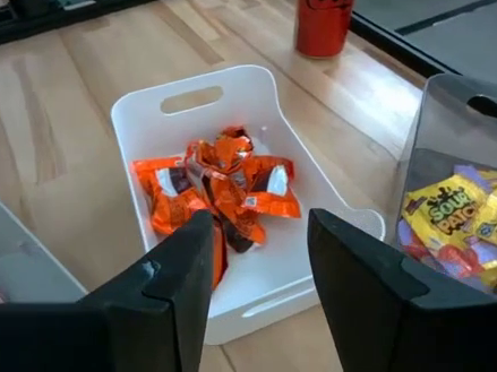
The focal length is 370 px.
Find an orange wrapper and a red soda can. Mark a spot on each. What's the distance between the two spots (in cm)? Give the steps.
Orange wrapper: at (177, 201), depth ~ 29.4 cm
Red soda can: at (316, 36), depth ~ 44.0 cm
Difference across the image ~ 23.2 cm
Depth difference = 44.0 - 29.4 = 14.6 cm
Straight-line distance = sqrt(difference across the image**2 + depth difference**2) = sqrt(23.2**2 + 14.6**2) = 27.4 cm
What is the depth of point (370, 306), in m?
0.072
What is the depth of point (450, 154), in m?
0.360
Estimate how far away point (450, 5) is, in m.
2.338
